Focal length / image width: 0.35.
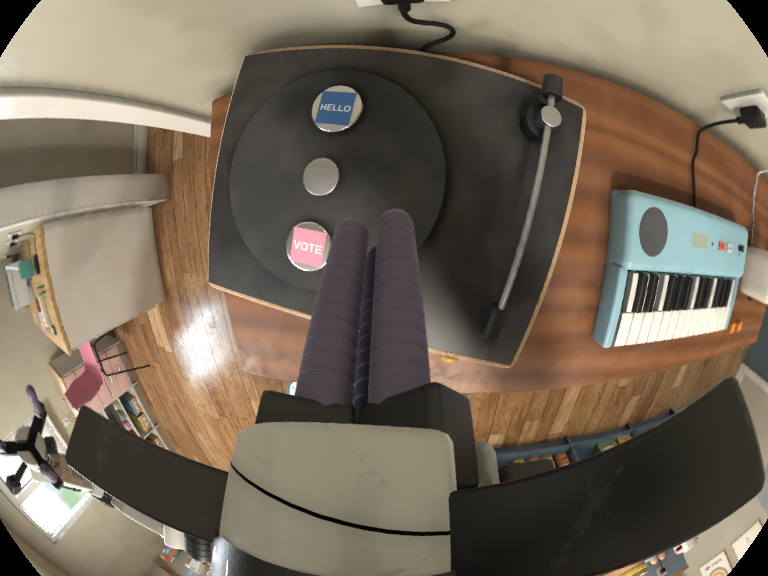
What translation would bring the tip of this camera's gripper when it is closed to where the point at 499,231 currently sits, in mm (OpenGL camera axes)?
(100, 18, -69)

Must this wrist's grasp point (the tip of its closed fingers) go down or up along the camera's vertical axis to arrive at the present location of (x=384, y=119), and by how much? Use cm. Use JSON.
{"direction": "up", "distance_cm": 10.4}

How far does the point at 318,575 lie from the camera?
0.021m

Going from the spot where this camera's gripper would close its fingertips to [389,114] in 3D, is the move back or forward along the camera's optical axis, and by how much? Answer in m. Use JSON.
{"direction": "forward", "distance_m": 0.045}

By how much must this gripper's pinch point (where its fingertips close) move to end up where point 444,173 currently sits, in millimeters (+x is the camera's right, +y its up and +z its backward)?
(50, 59, -54)

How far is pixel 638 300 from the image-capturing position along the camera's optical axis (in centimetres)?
22.8

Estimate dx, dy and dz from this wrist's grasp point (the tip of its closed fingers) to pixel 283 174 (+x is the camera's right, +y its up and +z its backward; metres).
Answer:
(-0.084, 0.069, -0.071)

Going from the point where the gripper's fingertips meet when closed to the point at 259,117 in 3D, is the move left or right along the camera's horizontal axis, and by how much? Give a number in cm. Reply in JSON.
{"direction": "left", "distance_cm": 11.1}

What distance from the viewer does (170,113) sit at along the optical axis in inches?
10.39

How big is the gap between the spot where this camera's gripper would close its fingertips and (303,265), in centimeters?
11.0

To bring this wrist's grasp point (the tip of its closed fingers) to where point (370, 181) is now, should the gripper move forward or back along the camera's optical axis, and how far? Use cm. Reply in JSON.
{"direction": "forward", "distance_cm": 6.4}

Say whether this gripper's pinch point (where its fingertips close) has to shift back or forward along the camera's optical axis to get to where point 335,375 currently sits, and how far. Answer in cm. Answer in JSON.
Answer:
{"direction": "back", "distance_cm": 6.9}

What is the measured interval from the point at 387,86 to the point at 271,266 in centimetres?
18.8

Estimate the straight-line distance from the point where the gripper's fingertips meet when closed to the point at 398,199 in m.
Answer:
0.078

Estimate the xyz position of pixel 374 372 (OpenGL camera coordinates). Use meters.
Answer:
(-0.002, -0.022, -0.067)

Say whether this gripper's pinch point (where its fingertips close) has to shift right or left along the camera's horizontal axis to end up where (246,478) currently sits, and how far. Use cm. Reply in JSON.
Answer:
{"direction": "left", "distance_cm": 2.1}

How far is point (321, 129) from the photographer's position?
190 millimetres

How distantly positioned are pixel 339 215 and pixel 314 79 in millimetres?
128

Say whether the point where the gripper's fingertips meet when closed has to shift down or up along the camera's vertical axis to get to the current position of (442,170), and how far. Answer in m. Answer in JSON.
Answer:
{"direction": "up", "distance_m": 0.061}

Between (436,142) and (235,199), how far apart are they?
188mm
